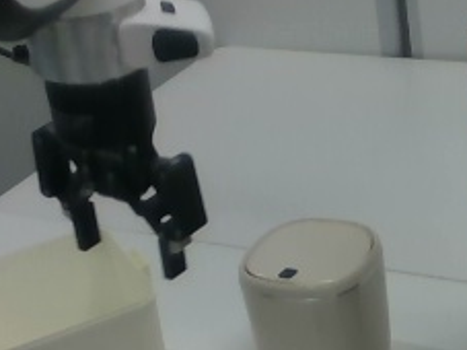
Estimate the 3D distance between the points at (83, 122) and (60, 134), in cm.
2.8
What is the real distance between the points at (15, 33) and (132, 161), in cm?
15.9
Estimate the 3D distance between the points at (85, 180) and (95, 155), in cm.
2.3
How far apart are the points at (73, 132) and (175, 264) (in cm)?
12.8
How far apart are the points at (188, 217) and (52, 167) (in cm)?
12.8
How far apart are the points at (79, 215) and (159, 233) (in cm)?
9.3
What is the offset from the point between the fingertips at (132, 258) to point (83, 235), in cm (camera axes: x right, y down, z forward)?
-4.2, -1.9, 0.9
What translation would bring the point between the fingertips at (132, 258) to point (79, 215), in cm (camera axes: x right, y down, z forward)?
-4.3, -3.5, -0.2
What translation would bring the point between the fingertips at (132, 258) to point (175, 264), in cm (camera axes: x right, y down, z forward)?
4.0, 0.7, -3.8
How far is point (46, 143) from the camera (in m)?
0.967
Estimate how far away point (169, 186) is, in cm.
91.3
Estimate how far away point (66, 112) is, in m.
0.895
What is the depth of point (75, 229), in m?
1.006
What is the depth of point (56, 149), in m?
0.975
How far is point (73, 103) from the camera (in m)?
0.887
